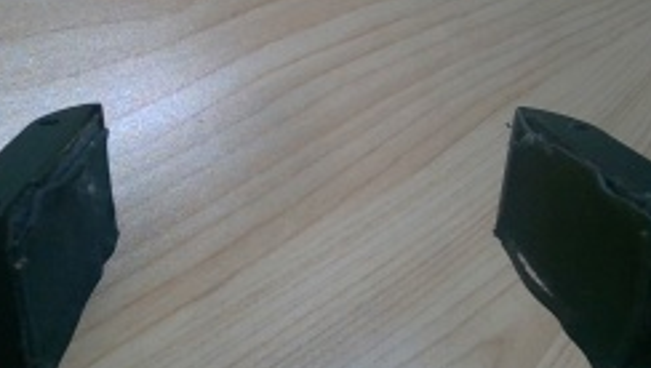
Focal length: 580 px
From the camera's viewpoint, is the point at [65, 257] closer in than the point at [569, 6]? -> Yes
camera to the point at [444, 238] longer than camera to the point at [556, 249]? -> Yes
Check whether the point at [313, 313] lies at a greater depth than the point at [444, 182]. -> No
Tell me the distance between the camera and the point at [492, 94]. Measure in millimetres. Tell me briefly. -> I'd estimate 212 mm.
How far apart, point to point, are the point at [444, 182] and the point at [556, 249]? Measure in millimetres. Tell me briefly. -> About 90 mm apart.
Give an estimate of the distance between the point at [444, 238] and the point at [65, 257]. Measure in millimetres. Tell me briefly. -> Around 119 mm.
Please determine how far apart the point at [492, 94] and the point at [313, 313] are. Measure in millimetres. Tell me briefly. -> It comes to 112 mm.
